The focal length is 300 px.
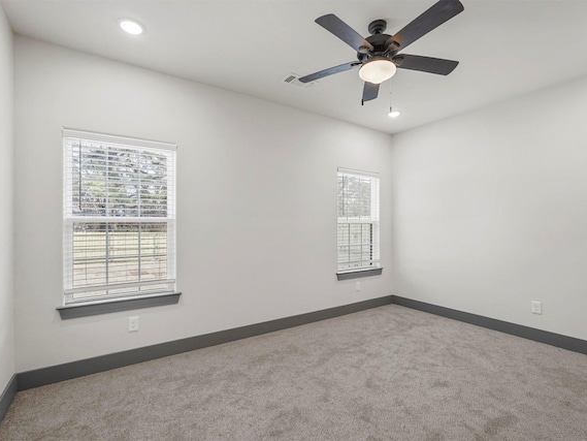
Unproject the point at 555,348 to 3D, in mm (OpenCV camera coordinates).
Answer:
(2728, 1331, 3188)

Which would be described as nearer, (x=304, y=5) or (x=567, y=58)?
(x=304, y=5)

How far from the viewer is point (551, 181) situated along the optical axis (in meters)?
3.31

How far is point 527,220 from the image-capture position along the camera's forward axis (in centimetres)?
349

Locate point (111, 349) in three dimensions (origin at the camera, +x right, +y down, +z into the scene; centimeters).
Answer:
(-161, 114, 267)

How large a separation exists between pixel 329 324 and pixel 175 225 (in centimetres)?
226

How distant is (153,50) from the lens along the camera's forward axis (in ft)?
8.51

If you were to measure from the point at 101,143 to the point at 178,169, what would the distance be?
0.68m

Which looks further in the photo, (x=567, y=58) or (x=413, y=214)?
(x=413, y=214)

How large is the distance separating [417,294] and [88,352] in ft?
13.7

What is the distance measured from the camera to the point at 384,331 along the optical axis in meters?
3.68

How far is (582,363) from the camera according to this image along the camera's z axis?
9.36 ft

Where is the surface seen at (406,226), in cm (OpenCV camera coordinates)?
(180, 10, 482)

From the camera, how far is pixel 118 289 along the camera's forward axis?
2.74 m

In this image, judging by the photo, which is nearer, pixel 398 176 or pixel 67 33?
pixel 67 33

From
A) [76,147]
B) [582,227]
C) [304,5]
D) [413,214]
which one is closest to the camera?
[304,5]

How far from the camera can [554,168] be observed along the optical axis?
3.29 m

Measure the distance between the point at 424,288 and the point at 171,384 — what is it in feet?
11.9

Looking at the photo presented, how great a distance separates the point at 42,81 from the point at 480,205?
476 cm

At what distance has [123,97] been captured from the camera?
9.10ft

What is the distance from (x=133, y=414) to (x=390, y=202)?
4312 millimetres

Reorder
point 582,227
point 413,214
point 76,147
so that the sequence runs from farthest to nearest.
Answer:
point 413,214, point 582,227, point 76,147

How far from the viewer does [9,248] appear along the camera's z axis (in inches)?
87.2
